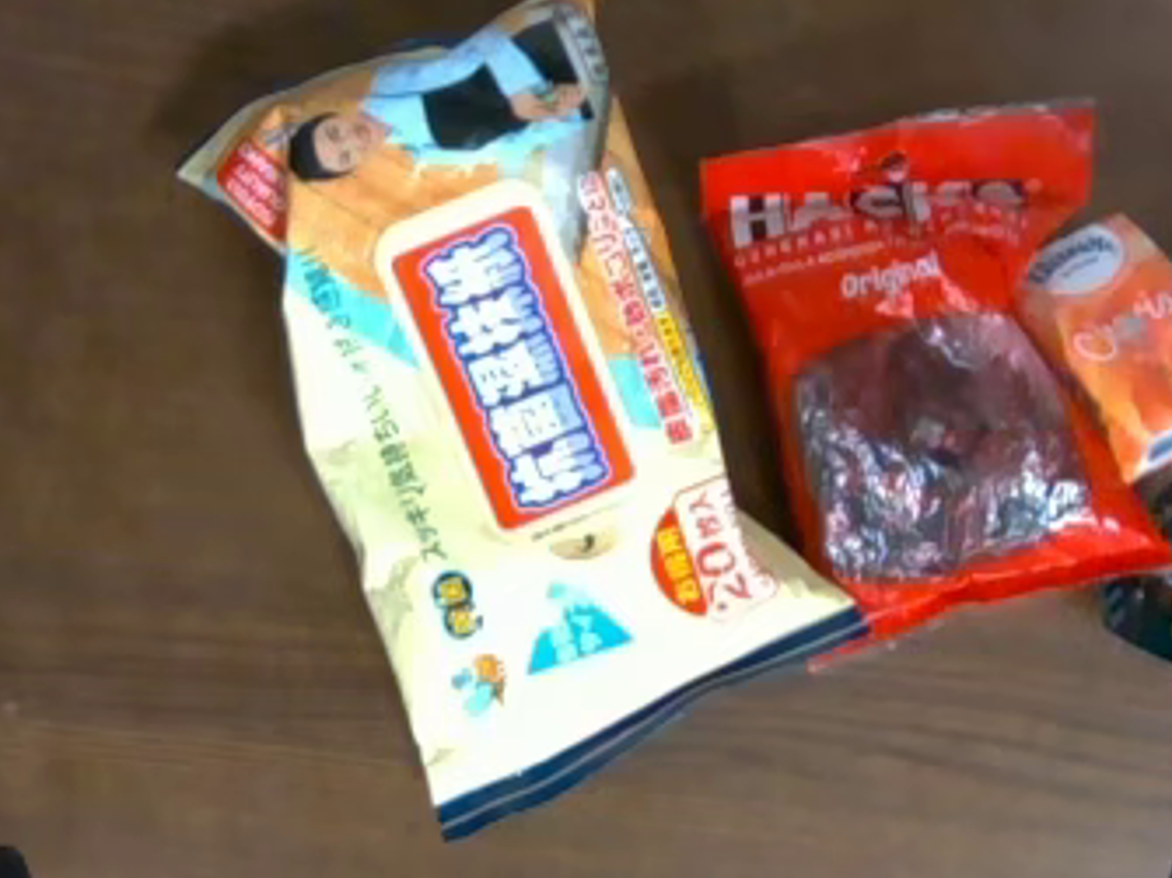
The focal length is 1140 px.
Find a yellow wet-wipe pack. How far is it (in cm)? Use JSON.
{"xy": [582, 589], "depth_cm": 32.9}
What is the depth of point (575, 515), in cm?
32.7
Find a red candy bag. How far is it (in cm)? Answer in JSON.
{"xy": [883, 222], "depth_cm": 33.4}
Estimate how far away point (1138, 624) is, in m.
0.356
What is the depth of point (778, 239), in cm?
34.2
